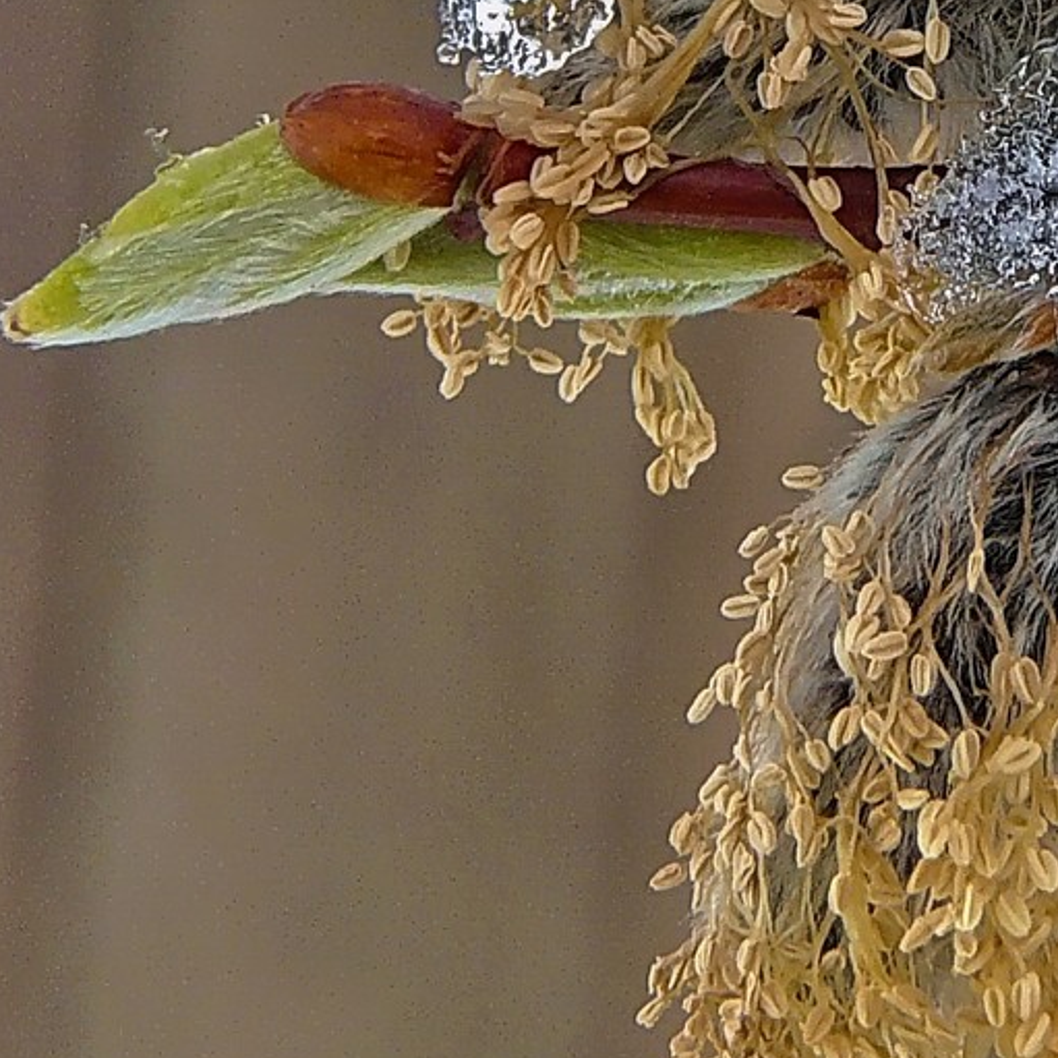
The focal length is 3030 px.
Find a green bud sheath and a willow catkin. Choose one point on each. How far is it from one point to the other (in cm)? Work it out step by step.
Green bud sheath: pixel (350, 245), depth ≈ 8.0 cm
Willow catkin: pixel (955, 823), depth ≈ 8.4 cm
Gap across the image ≈ 2.3 cm
Depth gap = 8.4 - 8.0 = 0.4 cm
Distance = sqrt(gap across the image^2 + depth gap^2) = sqrt(2.3^2 + 0.4^2) = 2.3 cm
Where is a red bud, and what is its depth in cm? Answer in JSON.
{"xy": [381, 141], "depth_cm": 7.9}
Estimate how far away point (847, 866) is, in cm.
8.7
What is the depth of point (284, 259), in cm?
8.0
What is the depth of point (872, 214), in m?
0.09
